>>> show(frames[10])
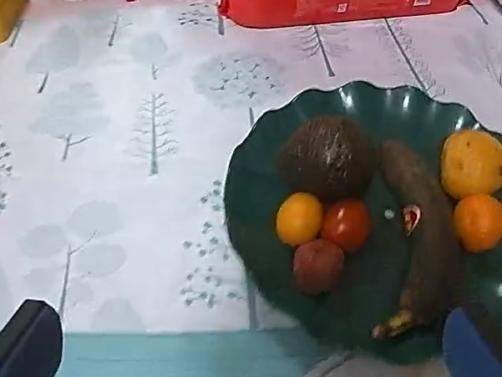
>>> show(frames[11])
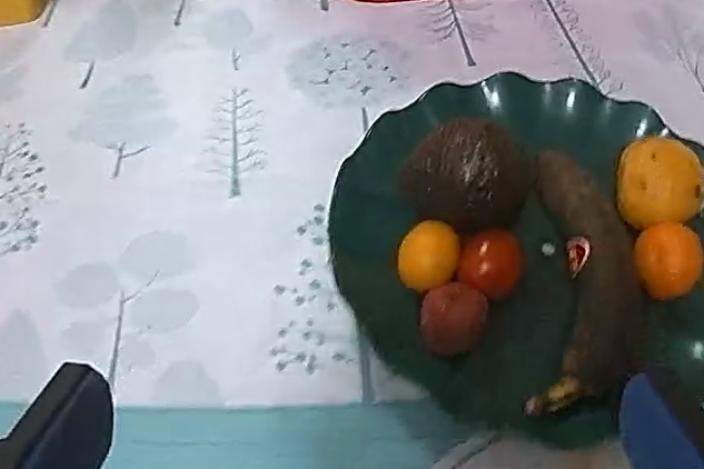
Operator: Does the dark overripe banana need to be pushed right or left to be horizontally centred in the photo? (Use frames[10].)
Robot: left
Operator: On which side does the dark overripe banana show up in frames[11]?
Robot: right
